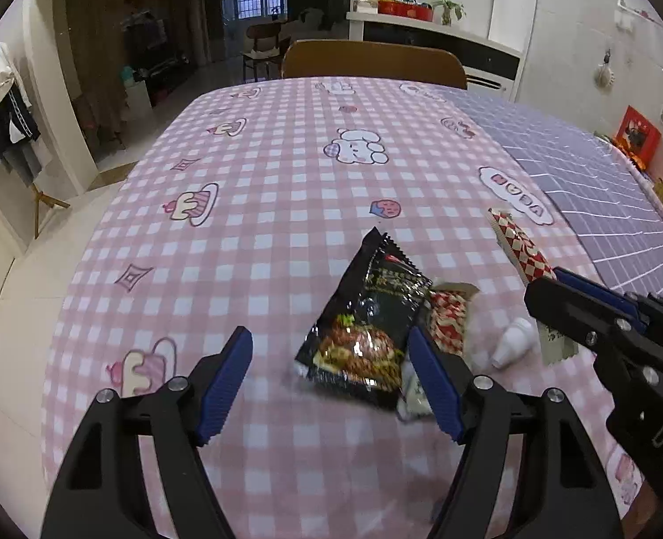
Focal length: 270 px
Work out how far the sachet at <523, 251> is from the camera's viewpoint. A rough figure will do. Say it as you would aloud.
Ninety-seven millimetres

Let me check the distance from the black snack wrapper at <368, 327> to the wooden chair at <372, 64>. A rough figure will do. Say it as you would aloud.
Five hundred seventy-four millimetres

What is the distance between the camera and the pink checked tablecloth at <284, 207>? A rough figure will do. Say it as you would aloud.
One hundred ninety-nine millimetres

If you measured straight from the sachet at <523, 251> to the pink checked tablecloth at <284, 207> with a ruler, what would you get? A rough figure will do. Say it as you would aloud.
One hundred sixty-one millimetres

